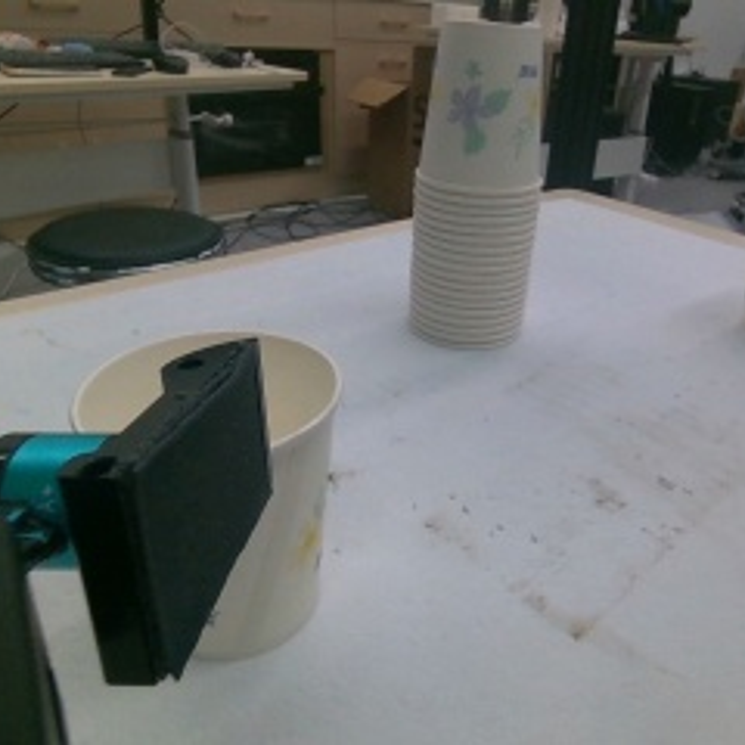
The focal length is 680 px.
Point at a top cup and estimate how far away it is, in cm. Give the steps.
Location: (479, 153)
Opposite edges: (432, 103), (540, 108)
Apparent span = √((540 − 432)² + (108 − 103)²) = 108 px
Actual span ≈ 5.7 cm
Depth = focal length × actual span / apparent span = 680 × 5.7 / 108 = 35.9 cm
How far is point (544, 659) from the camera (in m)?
0.21
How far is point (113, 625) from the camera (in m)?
0.07
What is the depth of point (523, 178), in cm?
36.1
